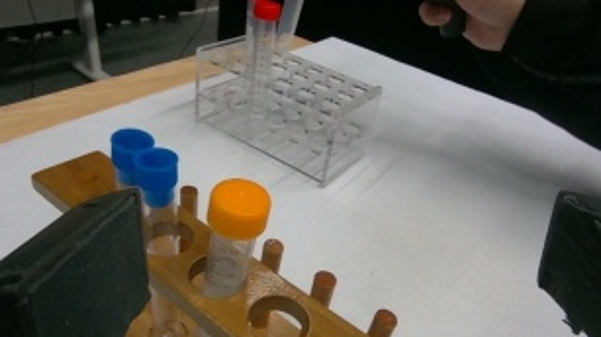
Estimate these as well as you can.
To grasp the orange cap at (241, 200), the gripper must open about 0.02 m.
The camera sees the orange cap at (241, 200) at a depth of 0.14 m.
